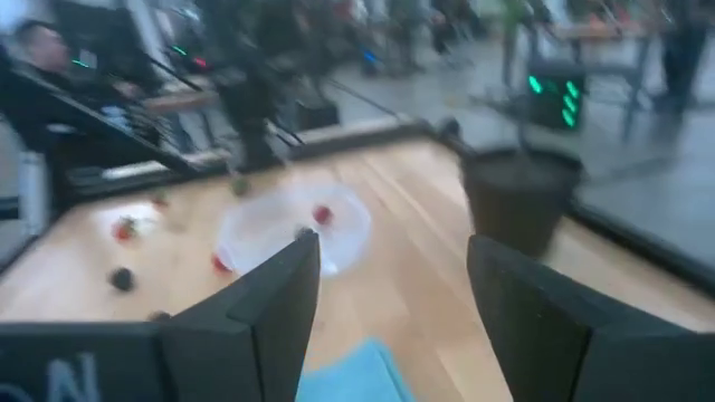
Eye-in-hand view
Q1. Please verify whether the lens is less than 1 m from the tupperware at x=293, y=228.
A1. Yes

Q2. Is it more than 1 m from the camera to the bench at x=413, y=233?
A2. No

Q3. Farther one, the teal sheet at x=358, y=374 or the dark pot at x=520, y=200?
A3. dark pot

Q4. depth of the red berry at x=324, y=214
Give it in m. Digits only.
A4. 0.490

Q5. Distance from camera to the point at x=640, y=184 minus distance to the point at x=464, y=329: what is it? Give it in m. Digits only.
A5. 1.854

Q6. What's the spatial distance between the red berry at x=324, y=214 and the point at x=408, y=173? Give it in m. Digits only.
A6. 0.202

